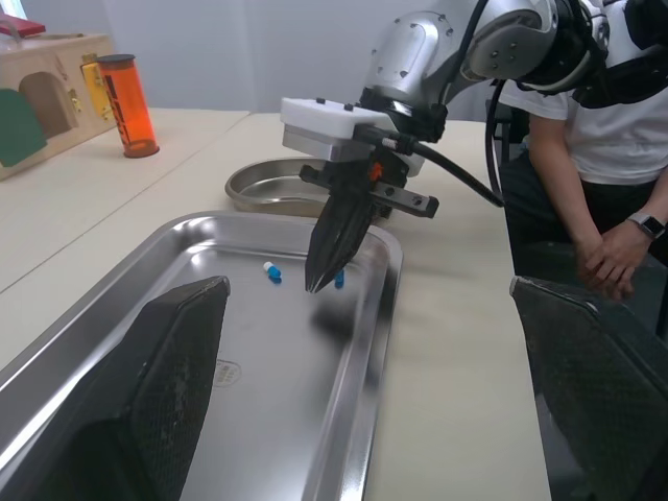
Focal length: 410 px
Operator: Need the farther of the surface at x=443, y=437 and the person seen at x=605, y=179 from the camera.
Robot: The person seen at x=605, y=179
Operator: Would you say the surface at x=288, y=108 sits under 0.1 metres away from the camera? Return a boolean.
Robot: False
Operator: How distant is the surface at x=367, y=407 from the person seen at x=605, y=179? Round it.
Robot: 0.90 metres
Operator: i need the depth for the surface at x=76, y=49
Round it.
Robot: 0.56 metres
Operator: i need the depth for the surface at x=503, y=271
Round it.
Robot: 0.33 metres
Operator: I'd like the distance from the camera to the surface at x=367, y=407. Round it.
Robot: 0.20 metres
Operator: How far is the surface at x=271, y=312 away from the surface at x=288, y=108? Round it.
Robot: 0.14 metres
